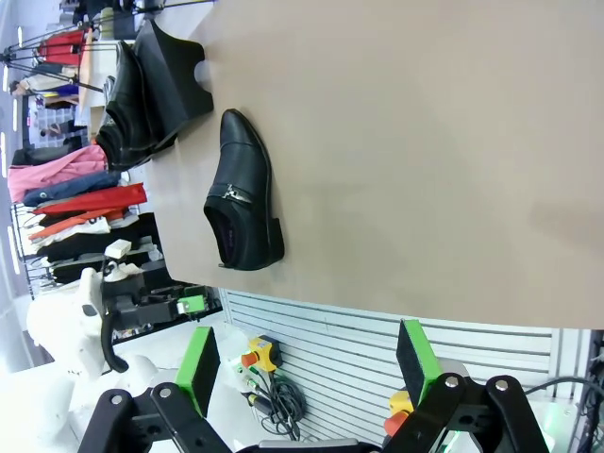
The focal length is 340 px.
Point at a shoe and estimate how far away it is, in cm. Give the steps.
Position in the image: (240, 198)
Edges: (207, 195), (271, 185)
Size in the image = √((271 - 207)² + (195 - 185)²) = 65 px
True size ≈ 10.4 cm
Depth = focal length × true size / size in the image = 340 × 10.4 / 65 = 54.4 cm
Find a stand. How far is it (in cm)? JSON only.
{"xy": [174, 71], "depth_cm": 58.5}
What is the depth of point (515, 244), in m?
0.284
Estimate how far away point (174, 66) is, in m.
0.585
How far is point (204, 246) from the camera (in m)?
0.812
